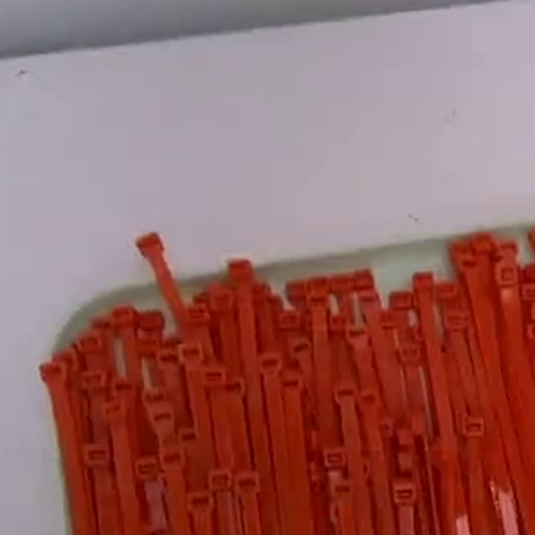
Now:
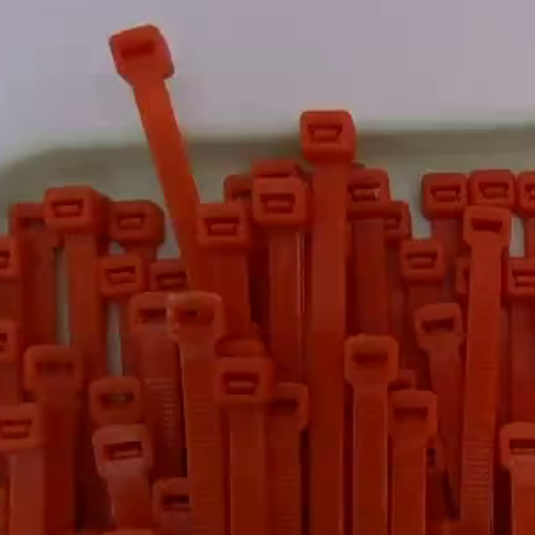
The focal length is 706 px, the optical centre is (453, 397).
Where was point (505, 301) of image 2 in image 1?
[330, 333]
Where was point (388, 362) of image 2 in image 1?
[277, 363]
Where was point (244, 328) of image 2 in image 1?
[211, 357]
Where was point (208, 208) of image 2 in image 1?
[189, 307]
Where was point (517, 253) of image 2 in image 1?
[335, 310]
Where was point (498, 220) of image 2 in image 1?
[323, 297]
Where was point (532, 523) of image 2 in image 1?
[351, 424]
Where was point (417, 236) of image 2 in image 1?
[286, 309]
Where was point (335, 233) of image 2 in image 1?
[248, 311]
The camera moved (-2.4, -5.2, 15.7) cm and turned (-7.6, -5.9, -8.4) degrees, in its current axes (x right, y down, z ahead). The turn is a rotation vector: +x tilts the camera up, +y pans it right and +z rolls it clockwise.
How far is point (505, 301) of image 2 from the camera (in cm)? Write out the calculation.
Match in image 1: (330, 333)
Lens distortion: small
Without the rotation = (330, 333) rotated by (7.6, 5.9, 8.4) degrees = (419, 226)
Shift in x = 419 - 505 = -86 px
Pixels from centre = 419 - 453 = -34 px
Depth = (focal length * move right - pixels from centre * move ahead) / shift = (706 * (-2.4) - (-34) * 15.7) / (-86) = (-1694.4 - (-533.8)) / (-86) = -1160.6 / (-86) = 13.5 cm
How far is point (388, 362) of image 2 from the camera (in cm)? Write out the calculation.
Match in image 1: (277, 363)
Lens distortion: small
Without the rotation = (277, 363) rotated by (7.6, 5.9, 8.4) degrees = (364, 250)
Shift in y = 250 - 362 = -112 px
Pixels from centre = 250 - 397 = -147 px
Depth = (focal length * move down - pixels from centre * move ahead) / shift = (706 * (-5.2) - (-147) * 15.7) / (-112) = (-3671.2 - (-2307.9)) / (-112) = -1363.3 / (-112) = 12.2 cm
